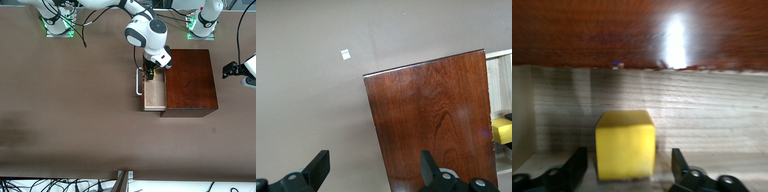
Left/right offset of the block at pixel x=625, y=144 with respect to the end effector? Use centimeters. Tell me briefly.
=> 0.3 centimeters left or so.
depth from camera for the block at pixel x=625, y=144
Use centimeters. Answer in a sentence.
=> The depth is 12.9 centimeters.
